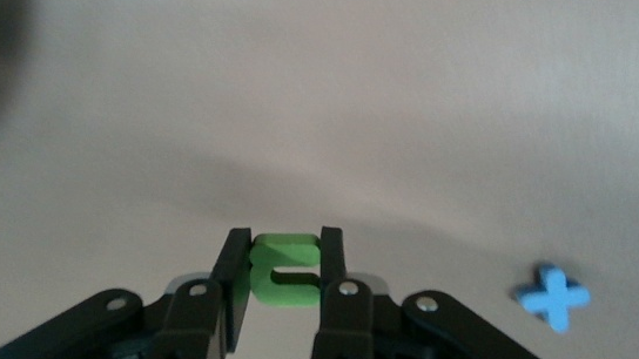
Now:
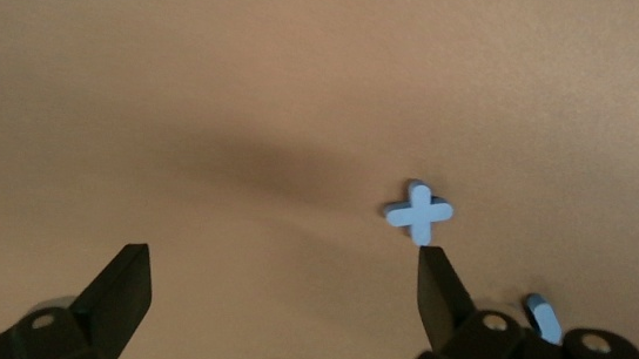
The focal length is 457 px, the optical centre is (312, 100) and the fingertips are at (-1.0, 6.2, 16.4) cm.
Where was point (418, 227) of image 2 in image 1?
[554, 311]
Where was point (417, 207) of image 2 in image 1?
[552, 290]
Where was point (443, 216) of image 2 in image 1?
[580, 300]
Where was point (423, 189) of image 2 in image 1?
[557, 272]
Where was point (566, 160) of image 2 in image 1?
out of view
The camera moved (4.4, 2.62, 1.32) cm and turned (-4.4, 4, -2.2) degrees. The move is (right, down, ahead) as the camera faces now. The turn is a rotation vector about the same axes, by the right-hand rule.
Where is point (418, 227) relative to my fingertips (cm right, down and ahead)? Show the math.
Same point in image 1: (554, 311)
Lens distortion: small
Corrected for the turn = (554, 311) rotated by (4.4, -4, 2.2) degrees = (501, 272)
Disparity in x = 501 - 418 = 83 px
Pixels from centre = 501 - 312 = 189 px
Depth = (focal length × move right - pixels from centre × move ahead) / disparity = (457 × 4.4 - 189 × 1.32) / 83 = (2010.8 - 249.48) / 83 = 1761.32 / 83 = 21.2 cm
Right of the camera = (x - centre x) × depth / focal length = (418 - 312) × 21.2 / 457 = 4.9 cm
Down from the camera = (y - centre y) × depth / focal length = (227 - 100) × 21.2 / 457 = 5.9 cm
Offset = (right, down, depth) - fingertips = (4.9, 5.9, 21.2) - (-1.0, 6.2, 16.4) = (5.9, -0.3, 4.8) cm
Would closing now pinch that exact spot? no
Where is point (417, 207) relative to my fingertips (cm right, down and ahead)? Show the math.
Same point in image 1: (552, 290)
Lens distortion: small
Corrected for the turn = (552, 290) rotated by (4.4, -4, 2.2) degrees = (500, 253)
Disparity in x = 500 - 417 = 83 px
Pixels from centre = 500 - 312 = 188 px
Depth = (focal length × move right - pixels from centre × move ahead) / disparity = (457 × 4.4 - 188 × 1.32) / 83 = (2010.8 - 248.16) / 83 = 1762.64 / 83 = 21.2 cm
Right of the camera = (x - centre x) × depth / focal length = (417 - 312) × 21.2 / 457 = 4.9 cm
Down from the camera = (y - centre y) × depth / focal length = (207 - 100) × 21.2 / 457 = 5.0 cm
Offset = (right, down, depth) - fingertips = (4.9, 5.0, 21.2) - (-1.0, 6.2, 16.4) = (5.9, -1.2, 4.8) cm
Would closing now pinch that exact spot? no
